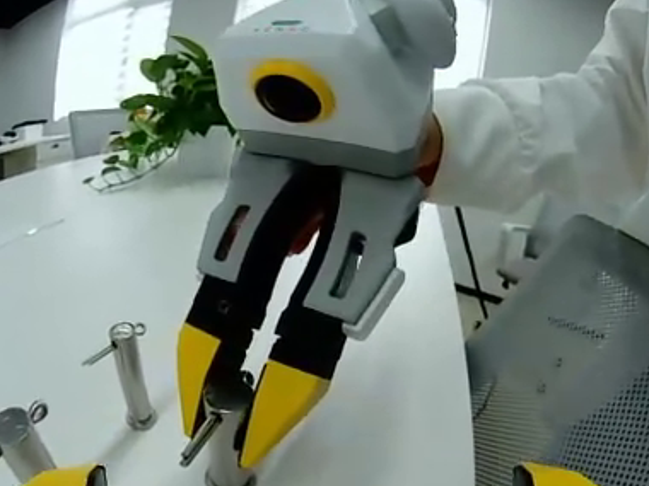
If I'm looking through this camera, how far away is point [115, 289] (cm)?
29.6cm

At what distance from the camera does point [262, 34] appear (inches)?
3.8in

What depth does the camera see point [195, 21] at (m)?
2.370m

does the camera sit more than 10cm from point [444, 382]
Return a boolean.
true

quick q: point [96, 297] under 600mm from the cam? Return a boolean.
true

